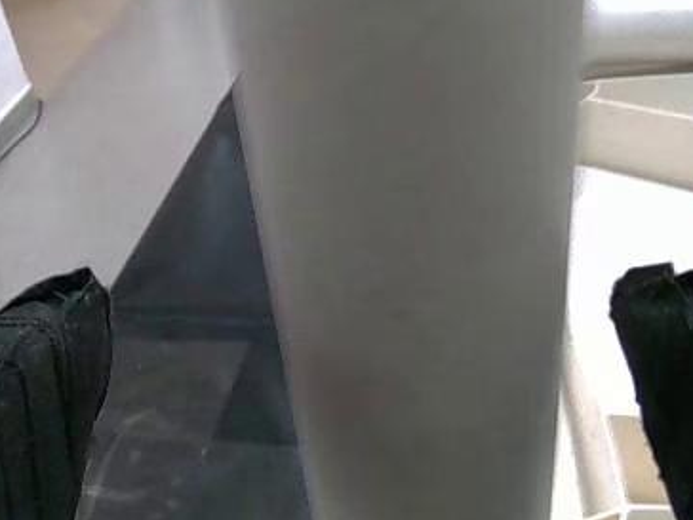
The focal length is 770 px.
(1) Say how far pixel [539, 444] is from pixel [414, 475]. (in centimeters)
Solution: 1.7 centimeters
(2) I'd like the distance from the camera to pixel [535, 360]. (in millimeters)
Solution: 95 millimeters
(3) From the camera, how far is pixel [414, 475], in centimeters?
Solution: 10.0 centimeters
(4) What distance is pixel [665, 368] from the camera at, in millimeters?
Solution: 92 millimeters
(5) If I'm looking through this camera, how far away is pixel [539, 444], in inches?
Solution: 4.1 inches
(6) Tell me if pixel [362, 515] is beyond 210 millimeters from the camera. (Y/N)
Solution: N
